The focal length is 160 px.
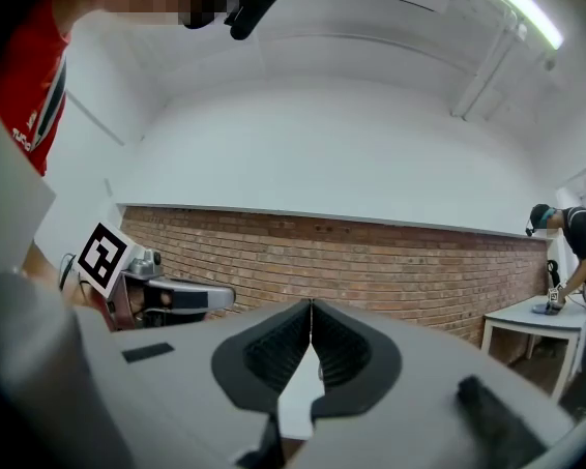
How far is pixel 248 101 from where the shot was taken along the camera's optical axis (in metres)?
1.30

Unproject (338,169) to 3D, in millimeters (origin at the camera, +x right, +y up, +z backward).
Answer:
(297, 437, -963)

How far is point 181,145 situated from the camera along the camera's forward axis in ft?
4.26

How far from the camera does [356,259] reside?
94.8cm

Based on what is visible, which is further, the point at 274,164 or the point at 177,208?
the point at 177,208

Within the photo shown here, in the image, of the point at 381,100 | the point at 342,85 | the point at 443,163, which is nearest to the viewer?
the point at 443,163

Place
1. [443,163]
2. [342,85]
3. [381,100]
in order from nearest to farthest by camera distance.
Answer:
[443,163] → [381,100] → [342,85]

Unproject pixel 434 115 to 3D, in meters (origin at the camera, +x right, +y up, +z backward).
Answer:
(1.428, 1.222, -0.965)

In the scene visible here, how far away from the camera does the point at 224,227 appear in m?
1.16

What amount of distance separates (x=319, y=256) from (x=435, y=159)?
3.953 feet

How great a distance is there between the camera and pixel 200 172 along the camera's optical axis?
3.765ft

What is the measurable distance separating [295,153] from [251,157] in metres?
0.34

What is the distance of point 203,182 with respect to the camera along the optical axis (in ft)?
3.65

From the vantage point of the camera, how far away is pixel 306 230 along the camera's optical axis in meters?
1.05

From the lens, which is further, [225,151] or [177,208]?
[177,208]

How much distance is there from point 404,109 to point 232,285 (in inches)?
84.93

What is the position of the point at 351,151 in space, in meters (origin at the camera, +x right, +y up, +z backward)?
(0.411, 0.594, -0.982)

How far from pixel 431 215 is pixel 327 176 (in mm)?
744

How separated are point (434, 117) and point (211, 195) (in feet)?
7.22

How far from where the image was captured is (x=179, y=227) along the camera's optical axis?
1.24 metres

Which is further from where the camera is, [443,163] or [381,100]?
[381,100]

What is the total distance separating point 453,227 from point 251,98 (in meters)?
2.17

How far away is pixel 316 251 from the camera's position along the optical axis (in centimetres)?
100.4
